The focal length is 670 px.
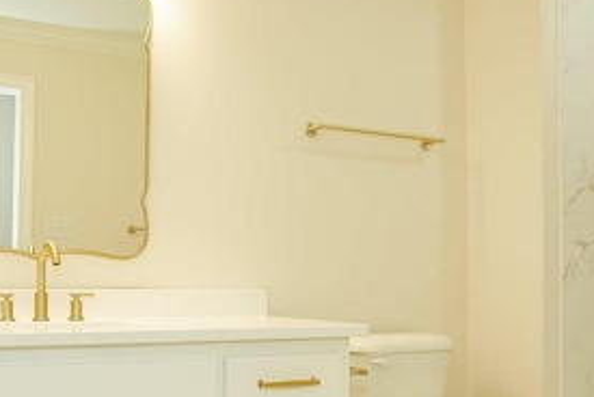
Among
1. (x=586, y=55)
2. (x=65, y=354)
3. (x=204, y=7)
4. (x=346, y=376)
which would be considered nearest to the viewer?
(x=65, y=354)

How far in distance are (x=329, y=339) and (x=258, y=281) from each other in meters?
0.58

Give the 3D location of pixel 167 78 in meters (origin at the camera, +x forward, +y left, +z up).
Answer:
(2.27, 0.44, 0.40)

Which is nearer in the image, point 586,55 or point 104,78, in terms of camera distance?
point 104,78

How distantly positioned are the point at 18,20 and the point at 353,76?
129 centimetres

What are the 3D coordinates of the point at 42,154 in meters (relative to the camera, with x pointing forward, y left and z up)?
(1.96, 0.78, 0.14)

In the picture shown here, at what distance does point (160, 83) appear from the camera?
2253 millimetres

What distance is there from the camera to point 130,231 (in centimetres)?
211

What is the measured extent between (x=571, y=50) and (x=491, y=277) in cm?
90

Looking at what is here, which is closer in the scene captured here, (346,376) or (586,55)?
(346,376)

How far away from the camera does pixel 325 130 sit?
2.63m

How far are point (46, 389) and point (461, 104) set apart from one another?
86.9 inches

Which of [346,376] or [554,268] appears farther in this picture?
[554,268]

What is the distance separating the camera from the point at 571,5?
9.57ft

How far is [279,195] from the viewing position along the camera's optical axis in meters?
2.49

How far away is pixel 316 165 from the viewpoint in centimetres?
260

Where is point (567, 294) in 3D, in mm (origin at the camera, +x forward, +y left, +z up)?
(2734, -992, -381)

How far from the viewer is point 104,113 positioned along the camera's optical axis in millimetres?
2103

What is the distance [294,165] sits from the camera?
2542 mm

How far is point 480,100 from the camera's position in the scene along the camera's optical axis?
118 inches

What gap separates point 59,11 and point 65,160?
0.46 meters

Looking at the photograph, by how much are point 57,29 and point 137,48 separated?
0.27 meters

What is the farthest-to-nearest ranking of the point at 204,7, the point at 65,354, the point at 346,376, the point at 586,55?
the point at 586,55 → the point at 204,7 → the point at 346,376 → the point at 65,354
